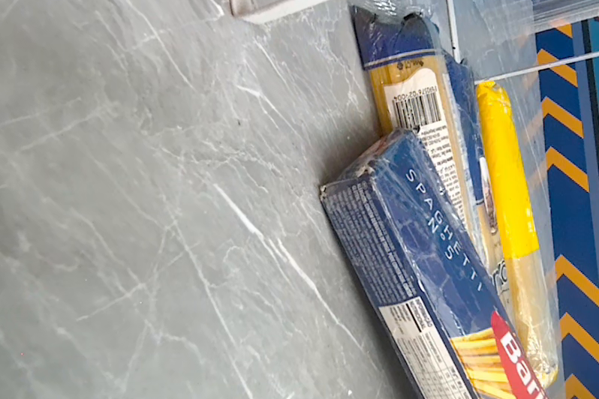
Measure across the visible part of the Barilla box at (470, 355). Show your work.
Actual size ≈ 5.6 cm
Edges: (414, 383), (514, 334)
Size in pixels = √((514 - 414)² + (383 - 334)²) = 111 px
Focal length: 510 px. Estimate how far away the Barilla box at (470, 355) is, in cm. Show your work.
Distance = focal length × actual size / size in pixels = 510 × 5.6 / 111 = 25.7 cm
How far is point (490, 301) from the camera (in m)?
0.26
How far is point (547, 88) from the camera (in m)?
0.85
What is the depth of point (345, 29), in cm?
28.6
